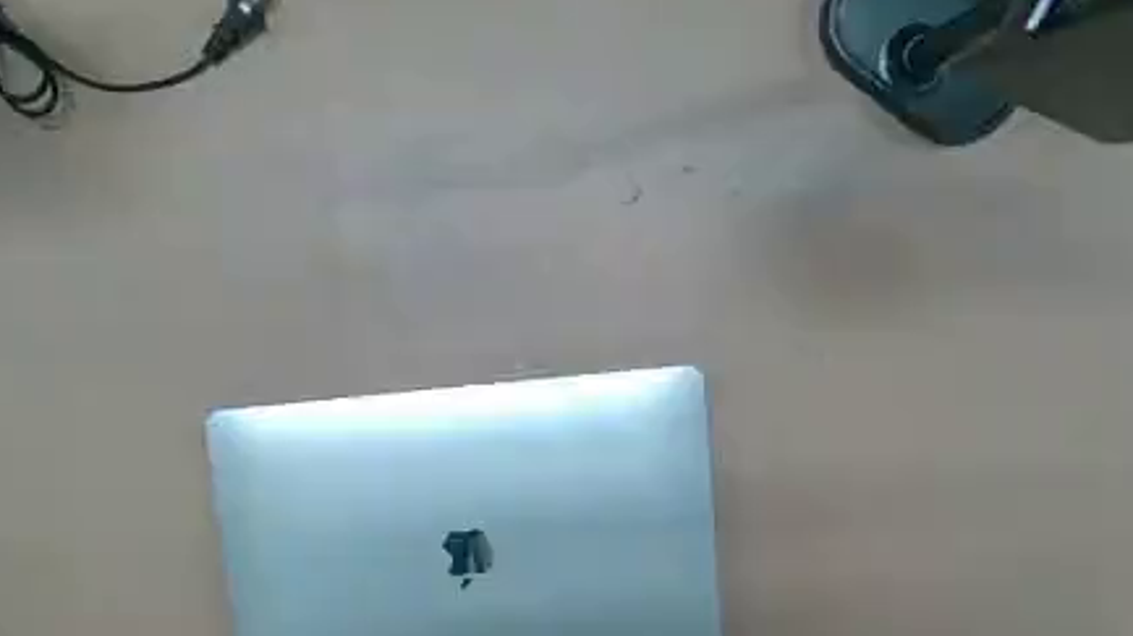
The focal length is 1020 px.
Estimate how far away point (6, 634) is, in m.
0.648
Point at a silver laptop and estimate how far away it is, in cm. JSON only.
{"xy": [467, 553], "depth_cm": 62.8}
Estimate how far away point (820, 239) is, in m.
0.605
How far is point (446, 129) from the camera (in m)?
0.598
